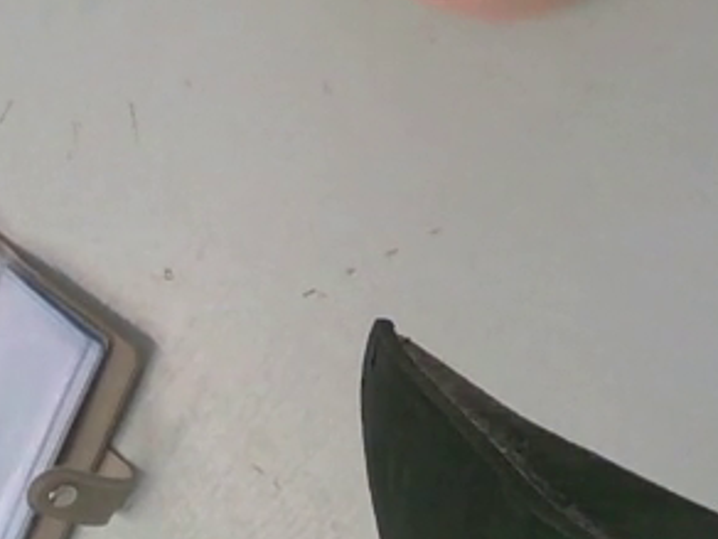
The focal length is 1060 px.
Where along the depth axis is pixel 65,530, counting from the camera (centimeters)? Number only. 39
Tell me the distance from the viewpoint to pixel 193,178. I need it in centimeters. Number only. 37
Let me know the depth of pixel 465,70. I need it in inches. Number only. 13
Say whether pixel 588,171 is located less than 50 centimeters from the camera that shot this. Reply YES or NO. YES
